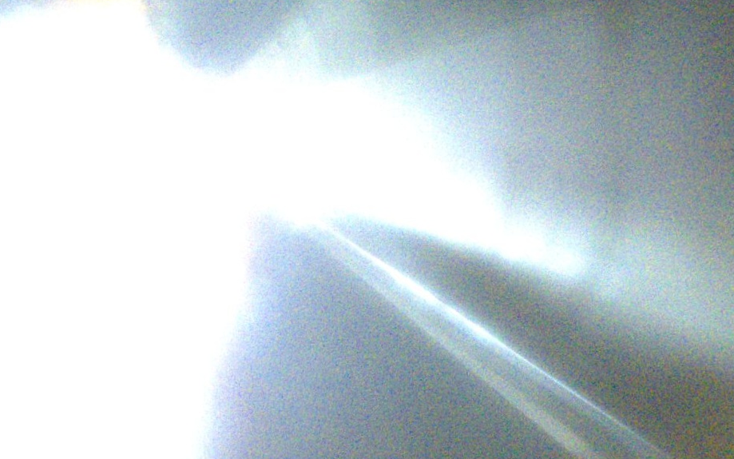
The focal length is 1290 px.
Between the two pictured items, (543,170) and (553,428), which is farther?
(543,170)

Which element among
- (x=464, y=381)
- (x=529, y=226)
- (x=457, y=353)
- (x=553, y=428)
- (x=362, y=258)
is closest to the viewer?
(x=553, y=428)

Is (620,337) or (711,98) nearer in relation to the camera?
(620,337)

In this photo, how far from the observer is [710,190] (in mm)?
9577

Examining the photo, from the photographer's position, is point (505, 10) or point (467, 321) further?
point (505, 10)

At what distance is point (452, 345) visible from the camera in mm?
9715

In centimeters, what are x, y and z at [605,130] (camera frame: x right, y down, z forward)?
(210, -85, 1175)

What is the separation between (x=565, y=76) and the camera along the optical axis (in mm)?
12441

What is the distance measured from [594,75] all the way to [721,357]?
451 cm

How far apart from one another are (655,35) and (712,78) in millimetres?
1047

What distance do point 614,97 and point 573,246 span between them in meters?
1.35

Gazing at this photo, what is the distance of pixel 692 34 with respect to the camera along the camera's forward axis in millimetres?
9710

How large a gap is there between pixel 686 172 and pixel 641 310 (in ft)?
3.42

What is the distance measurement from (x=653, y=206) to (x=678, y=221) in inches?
16.9

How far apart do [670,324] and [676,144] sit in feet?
4.89

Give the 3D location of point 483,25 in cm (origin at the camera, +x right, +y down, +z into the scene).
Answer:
(143, -239, 1600)

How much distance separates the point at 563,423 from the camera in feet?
23.2

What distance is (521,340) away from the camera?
30.1 feet

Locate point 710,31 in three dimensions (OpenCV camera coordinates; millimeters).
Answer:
(2442, -1358, 9478)

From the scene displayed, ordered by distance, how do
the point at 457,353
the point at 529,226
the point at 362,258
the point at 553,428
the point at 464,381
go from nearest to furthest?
the point at 553,428
the point at 464,381
the point at 457,353
the point at 529,226
the point at 362,258

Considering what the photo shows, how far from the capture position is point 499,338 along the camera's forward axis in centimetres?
903

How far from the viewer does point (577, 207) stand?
1259 cm

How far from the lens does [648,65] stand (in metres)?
10.5
